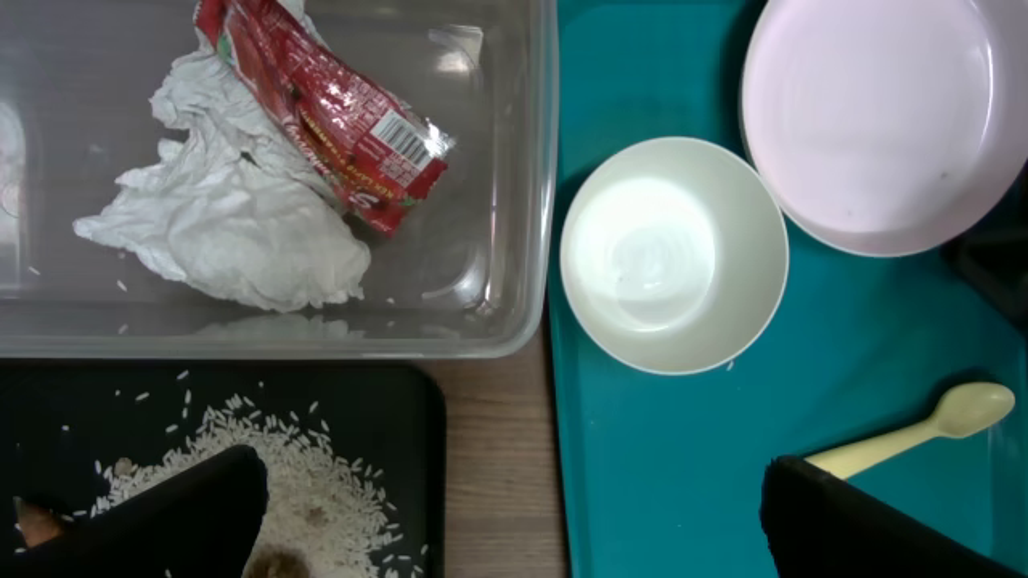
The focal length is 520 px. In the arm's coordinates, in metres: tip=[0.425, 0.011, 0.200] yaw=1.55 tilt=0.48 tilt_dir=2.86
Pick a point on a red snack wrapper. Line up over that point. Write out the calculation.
Red snack wrapper: pixel (376, 150)
Going straight down, the gripper lands at: (465, 353)
Error right in the picture ≈ -0.046 m
Error up in the picture ≈ 0.106 m
Picture right, in the arm's axes = (cos(yaw), sin(yaw)) = (cos(1.55), sin(1.55)) = (0.021, 1.000)
Picture up, in the arm's axes = (-sin(yaw), cos(yaw)) = (-1.000, 0.021)
Move = error right × picture right + error up × picture up = -0.046 × (0.021, 1.000) + 0.106 × (-1.000, 0.021) = (-0.107, -0.044) m
New position = tip + move = (0.425, 0.011) + (-0.107, -0.044) = (0.318, -0.033) m
Distance to move = √((-0.107)² + (-0.044)²) = 0.116 m
Lined up before the move (within 0.02 m)? 0.116 ≥ 0.02, so no
